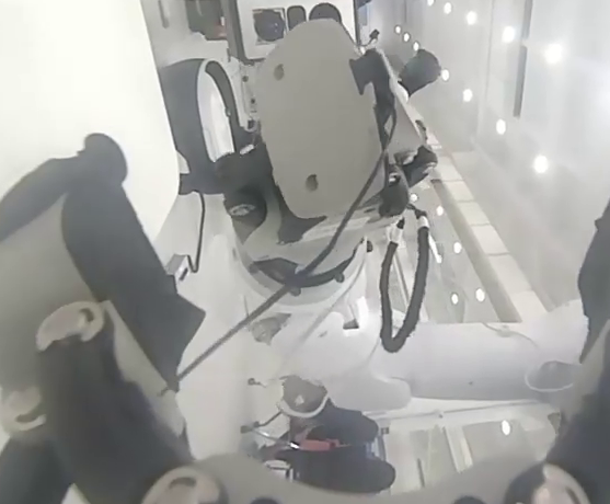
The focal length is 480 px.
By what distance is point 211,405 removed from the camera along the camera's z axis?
312.6 cm

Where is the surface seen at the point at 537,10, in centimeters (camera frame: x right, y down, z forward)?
(270.6, -281.5, 497.9)

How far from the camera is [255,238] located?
0.247 metres

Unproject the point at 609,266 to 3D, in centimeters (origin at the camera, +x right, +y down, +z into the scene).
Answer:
(6.6, 0.3, 9.8)

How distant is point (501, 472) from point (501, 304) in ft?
19.695

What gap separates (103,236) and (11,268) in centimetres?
1.6

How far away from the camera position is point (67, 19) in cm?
43.0

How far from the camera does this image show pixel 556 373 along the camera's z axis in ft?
1.614

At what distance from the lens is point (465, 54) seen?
6.408 metres

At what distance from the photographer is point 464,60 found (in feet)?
21.172

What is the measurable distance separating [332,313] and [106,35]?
0.376 m

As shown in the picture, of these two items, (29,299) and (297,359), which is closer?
(29,299)

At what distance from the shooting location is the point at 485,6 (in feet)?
19.200

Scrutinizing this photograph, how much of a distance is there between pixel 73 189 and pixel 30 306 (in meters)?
0.024

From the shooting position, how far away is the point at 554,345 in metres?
0.500

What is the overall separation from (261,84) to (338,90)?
0.123ft

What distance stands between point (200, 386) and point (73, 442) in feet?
9.810

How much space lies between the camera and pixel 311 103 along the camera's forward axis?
0.667ft

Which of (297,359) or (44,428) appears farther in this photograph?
(297,359)

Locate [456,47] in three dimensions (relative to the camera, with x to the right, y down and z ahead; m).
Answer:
(2.235, -3.024, 6.554)
